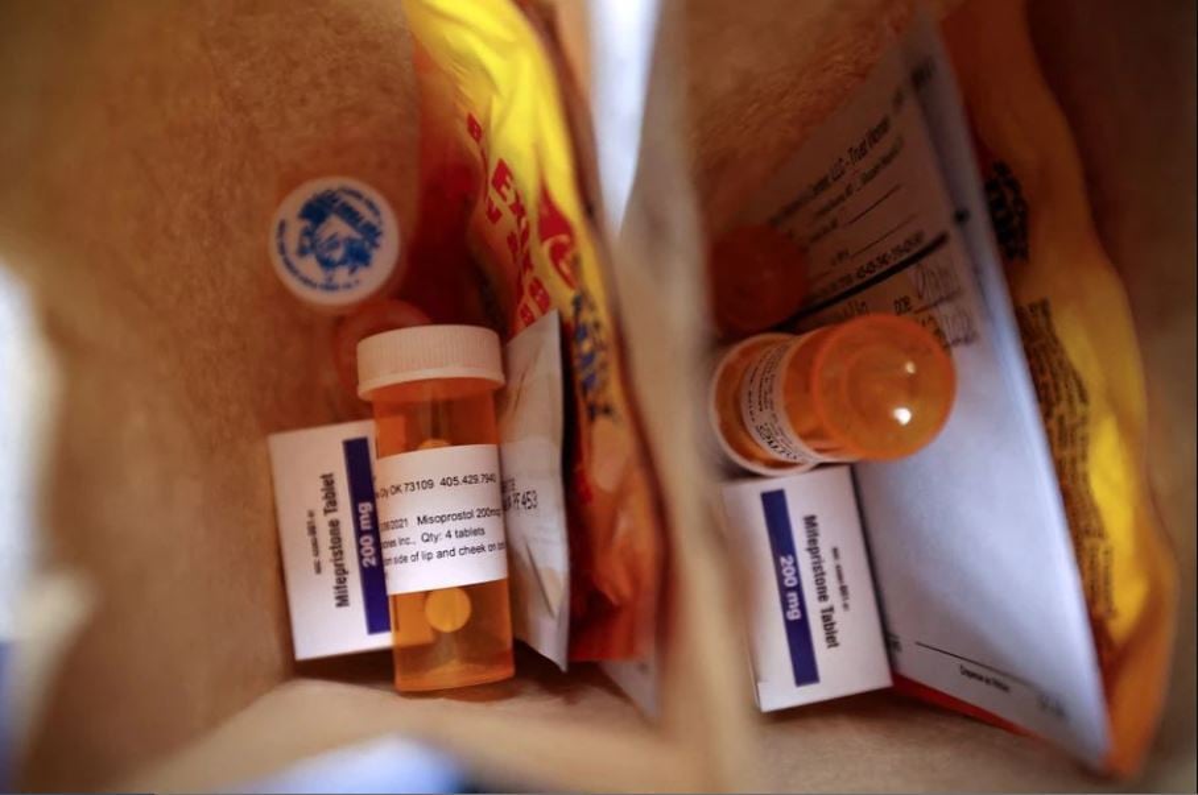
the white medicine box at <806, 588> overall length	2 inches
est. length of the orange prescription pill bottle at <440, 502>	3 inches
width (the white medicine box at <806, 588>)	1 inch
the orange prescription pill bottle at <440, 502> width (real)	1 inch
